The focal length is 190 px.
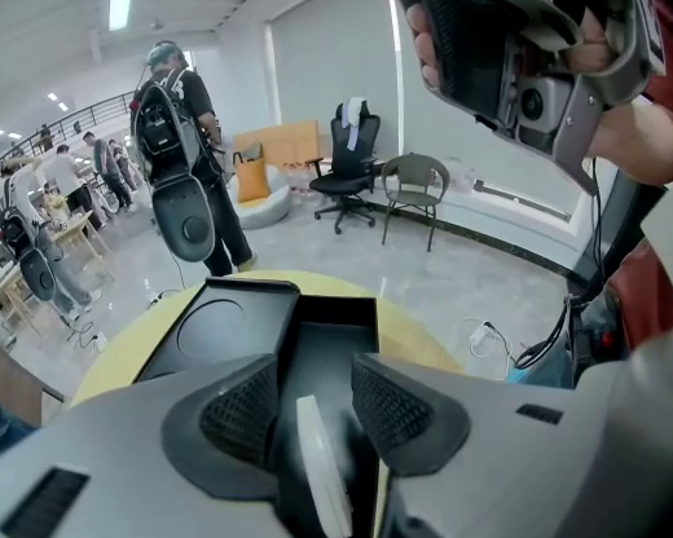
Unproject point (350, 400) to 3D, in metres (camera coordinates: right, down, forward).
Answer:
(0.016, 0.138, 0.186)

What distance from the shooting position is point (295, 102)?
227.9cm

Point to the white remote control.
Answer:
[321, 467]

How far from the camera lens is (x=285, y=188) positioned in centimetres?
241.7

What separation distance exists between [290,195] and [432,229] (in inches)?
68.97

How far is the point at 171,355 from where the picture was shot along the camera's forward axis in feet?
0.510

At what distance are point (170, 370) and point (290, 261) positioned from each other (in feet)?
5.297

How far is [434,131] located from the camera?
5.698ft

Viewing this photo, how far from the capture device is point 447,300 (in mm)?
1328

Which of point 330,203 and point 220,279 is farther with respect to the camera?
point 330,203

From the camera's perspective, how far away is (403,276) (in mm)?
1537

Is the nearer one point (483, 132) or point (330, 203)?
point (483, 132)

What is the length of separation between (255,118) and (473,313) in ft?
12.707

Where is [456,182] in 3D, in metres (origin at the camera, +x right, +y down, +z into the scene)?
(1.250, -0.869, 1.778)

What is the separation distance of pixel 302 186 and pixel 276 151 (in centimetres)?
86.2

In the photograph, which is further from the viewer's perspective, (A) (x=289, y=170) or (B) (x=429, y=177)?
(A) (x=289, y=170)

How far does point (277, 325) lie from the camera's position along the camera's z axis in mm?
194

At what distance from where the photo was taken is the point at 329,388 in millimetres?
196
